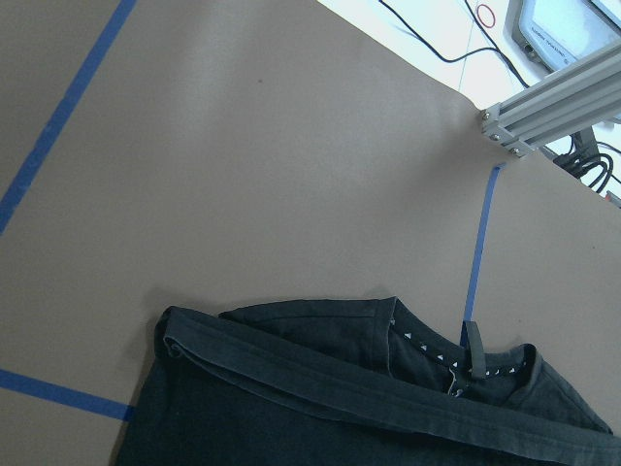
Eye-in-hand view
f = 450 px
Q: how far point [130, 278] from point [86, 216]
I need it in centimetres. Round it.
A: 5 centimetres
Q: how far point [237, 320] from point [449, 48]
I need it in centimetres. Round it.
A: 55 centimetres
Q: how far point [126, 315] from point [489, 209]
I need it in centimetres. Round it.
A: 38 centimetres
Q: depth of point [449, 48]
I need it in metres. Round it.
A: 0.68 metres
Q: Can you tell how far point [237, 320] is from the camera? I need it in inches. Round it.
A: 14 inches
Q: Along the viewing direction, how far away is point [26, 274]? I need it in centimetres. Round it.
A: 29 centimetres
